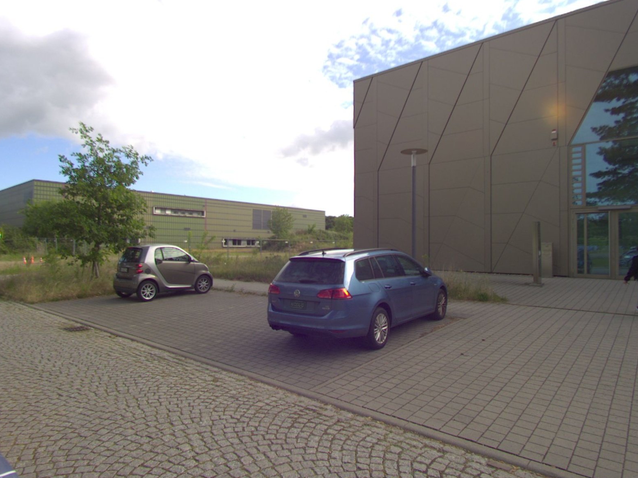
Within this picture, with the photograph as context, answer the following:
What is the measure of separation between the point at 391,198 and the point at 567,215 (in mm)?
7471

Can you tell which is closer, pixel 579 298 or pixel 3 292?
pixel 579 298

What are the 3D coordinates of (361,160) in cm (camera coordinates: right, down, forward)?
(219, -403, 2168)

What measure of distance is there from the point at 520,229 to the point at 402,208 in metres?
5.33

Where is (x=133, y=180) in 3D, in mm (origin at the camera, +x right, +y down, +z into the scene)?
(-6772, -2089, 14456)

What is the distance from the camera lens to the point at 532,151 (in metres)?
16.7

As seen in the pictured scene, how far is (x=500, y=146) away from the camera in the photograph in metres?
17.5

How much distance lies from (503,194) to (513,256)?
8.22 ft

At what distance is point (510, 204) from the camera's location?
56.5ft

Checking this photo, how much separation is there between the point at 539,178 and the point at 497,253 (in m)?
3.31

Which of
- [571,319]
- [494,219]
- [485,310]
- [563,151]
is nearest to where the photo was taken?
[571,319]

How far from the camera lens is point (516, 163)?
1711 cm

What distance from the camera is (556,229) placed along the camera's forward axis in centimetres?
1617

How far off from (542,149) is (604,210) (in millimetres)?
3104

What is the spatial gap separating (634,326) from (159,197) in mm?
71853

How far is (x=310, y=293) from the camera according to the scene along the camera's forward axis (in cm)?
580

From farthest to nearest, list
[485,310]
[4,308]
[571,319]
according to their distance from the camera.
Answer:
[4,308], [485,310], [571,319]

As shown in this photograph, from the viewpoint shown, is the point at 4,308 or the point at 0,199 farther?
the point at 0,199

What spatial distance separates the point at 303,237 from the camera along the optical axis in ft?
246

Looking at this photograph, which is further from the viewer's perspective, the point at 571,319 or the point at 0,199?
the point at 0,199

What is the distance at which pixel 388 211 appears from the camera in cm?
2060

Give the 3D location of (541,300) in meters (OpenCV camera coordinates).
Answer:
(5.58, 1.52, 10.61)

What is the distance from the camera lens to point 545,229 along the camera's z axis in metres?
16.3
